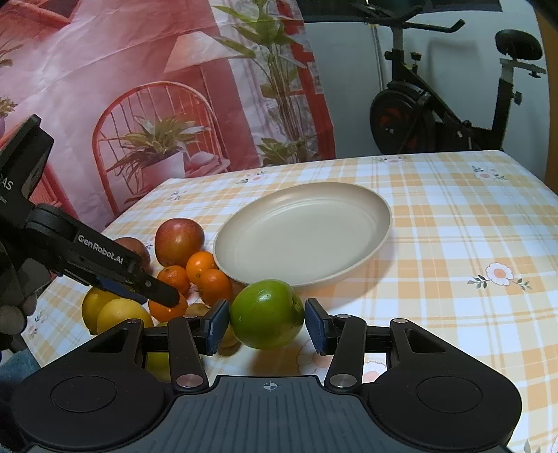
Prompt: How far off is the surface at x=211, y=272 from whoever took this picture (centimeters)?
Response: 23.6 cm.

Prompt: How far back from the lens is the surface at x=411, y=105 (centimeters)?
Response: 96.9 cm.

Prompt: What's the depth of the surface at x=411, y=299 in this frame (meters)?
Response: 0.182 m.

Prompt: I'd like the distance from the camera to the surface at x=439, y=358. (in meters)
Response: 0.058 m.

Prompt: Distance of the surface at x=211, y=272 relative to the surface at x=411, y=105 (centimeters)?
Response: 124.3 cm.

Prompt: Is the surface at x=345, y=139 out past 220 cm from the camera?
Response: No.

